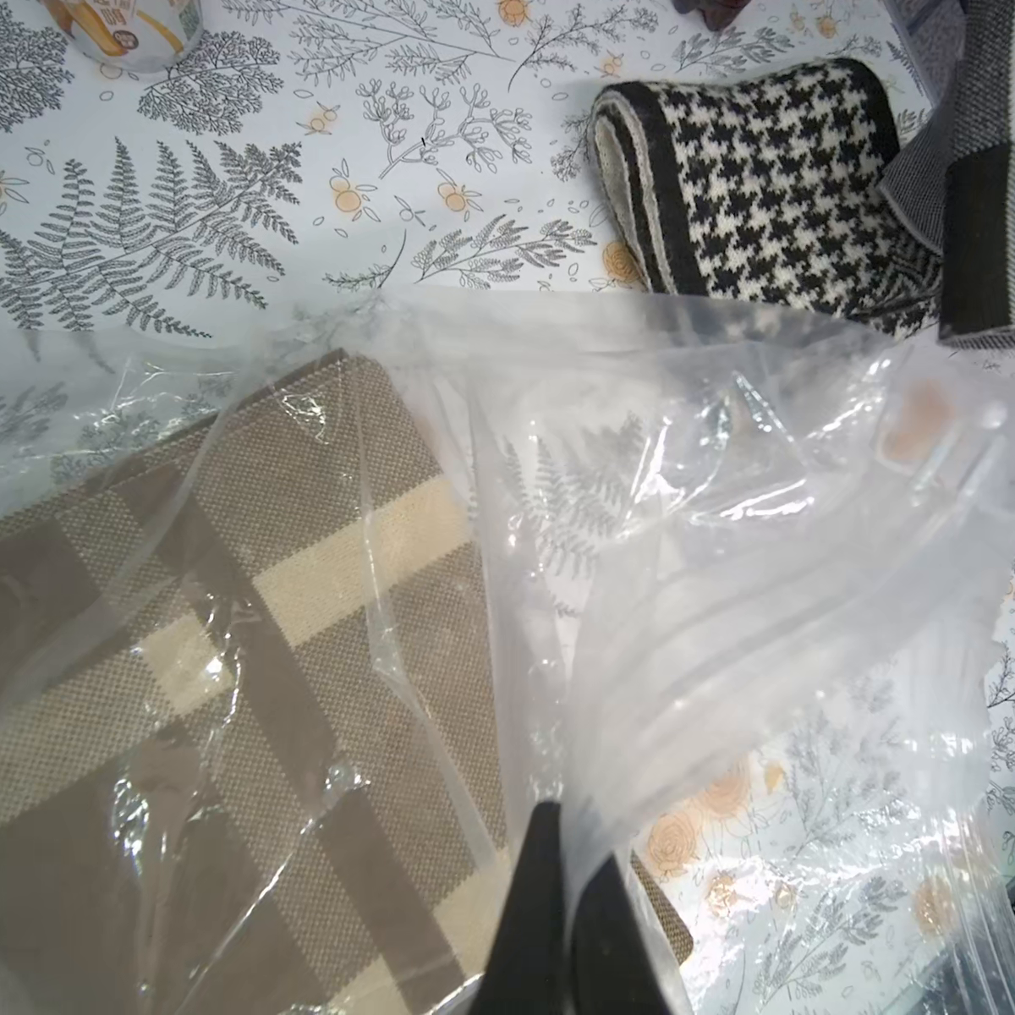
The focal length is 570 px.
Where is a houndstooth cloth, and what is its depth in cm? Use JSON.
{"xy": [743, 171], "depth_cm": 33.4}
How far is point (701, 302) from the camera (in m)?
0.324
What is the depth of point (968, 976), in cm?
33.7
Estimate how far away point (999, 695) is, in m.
0.381
